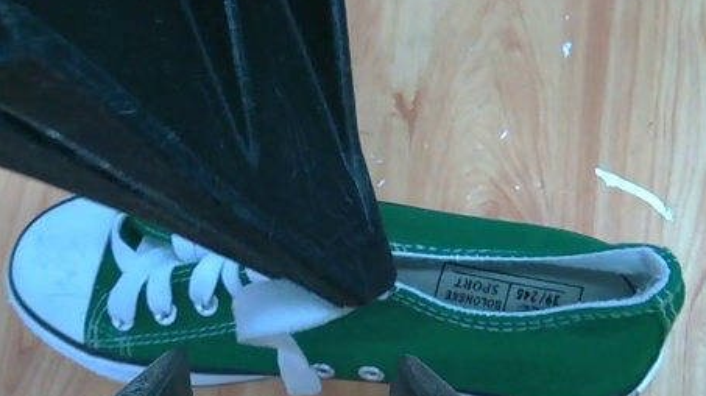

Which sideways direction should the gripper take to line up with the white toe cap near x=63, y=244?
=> Left.
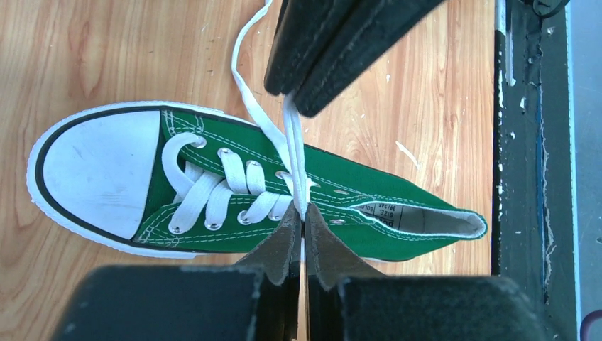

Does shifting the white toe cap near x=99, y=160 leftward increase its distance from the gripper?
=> Yes.
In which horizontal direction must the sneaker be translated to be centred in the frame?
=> Right.
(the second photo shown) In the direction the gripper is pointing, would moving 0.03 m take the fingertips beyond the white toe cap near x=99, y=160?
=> Yes.
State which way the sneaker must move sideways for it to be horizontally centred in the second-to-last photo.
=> Left.
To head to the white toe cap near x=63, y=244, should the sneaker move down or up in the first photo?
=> Up.
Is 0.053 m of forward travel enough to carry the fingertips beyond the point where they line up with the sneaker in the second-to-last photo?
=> Yes.
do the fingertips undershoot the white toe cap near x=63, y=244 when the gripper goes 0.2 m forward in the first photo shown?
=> No.
